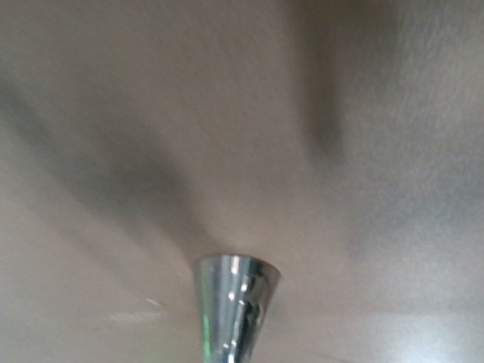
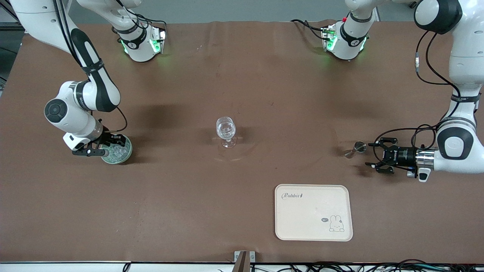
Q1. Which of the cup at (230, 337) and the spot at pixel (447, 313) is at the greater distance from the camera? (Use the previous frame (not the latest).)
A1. The spot at pixel (447, 313).

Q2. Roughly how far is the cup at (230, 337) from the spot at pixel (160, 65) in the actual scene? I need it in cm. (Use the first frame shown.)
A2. 12 centimetres.

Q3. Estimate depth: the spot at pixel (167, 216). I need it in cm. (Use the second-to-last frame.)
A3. 18 centimetres.

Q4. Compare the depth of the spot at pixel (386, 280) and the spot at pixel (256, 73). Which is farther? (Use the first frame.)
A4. The spot at pixel (386, 280).

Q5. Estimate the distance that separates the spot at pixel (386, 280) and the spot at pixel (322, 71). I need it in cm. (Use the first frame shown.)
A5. 12 centimetres.

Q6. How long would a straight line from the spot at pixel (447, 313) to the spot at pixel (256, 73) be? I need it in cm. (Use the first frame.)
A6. 17 centimetres.

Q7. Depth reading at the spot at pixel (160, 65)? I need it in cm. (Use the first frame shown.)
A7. 12 centimetres.

